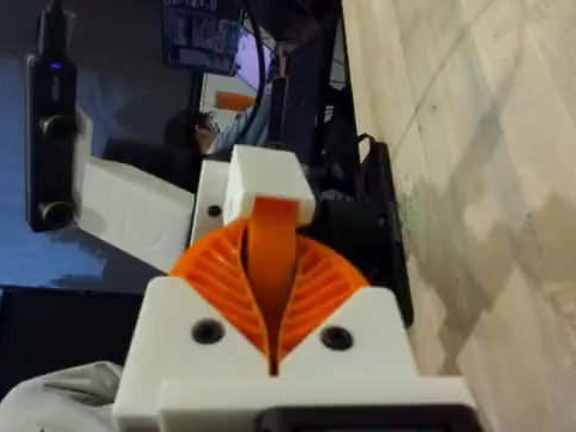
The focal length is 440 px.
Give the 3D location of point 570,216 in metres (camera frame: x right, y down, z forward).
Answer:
(0.146, 0.000, 0.237)

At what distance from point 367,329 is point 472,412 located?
0.128 ft

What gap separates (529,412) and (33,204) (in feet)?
1.062

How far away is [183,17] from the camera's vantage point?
1.388m

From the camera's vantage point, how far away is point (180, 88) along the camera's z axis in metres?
1.860

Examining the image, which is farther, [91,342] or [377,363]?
[91,342]

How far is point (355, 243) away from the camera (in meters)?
0.414

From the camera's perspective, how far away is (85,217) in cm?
29.0

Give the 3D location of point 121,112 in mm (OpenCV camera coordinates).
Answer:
(-700, -437, 1802)

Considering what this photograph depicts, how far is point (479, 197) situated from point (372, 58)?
0.278 metres

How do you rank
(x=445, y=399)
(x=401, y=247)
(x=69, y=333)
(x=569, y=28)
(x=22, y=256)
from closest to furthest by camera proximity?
(x=445, y=399) < (x=569, y=28) < (x=401, y=247) < (x=69, y=333) < (x=22, y=256)

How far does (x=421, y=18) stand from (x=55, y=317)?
1.334 metres

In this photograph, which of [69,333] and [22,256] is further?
[22,256]

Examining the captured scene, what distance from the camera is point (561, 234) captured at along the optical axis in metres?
0.242

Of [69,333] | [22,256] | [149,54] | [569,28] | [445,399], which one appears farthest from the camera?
[149,54]

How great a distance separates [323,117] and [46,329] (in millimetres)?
1079

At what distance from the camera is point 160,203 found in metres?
0.269

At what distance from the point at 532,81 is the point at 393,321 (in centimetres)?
20.6

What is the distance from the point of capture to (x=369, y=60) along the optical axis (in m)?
0.537

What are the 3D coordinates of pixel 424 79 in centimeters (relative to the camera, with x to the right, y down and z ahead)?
(12.1, -12.2, 40.0)

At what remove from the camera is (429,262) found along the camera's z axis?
1.192 feet

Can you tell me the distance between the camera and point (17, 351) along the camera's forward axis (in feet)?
4.079

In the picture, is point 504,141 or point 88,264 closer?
point 504,141
